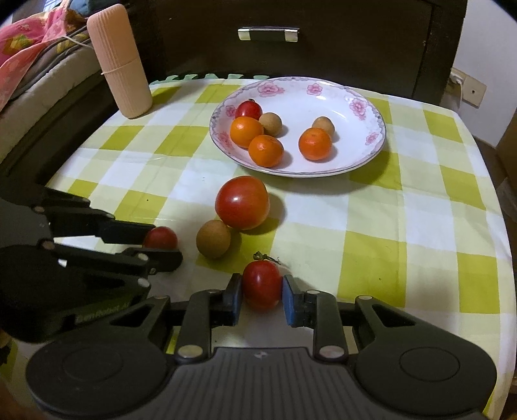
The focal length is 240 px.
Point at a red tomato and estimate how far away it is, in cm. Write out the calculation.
Pixel: (243, 199)
Edges: (215, 210), (268, 197)
Apparent size = sqrt((268 - 215)^2 + (210 - 197)^2) = 55 px
Physical size ≈ 4.2 cm
Distance from the camera = focal length * physical size / apparent size = 240 * 4.2 / 55 = 18.3 cm
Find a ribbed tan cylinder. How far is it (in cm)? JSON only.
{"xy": [124, 88], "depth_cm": 26.9}
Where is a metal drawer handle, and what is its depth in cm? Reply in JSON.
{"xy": [250, 32], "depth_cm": 27.3}
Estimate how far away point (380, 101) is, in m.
0.283
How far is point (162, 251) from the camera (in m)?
0.161
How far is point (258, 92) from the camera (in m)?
0.277
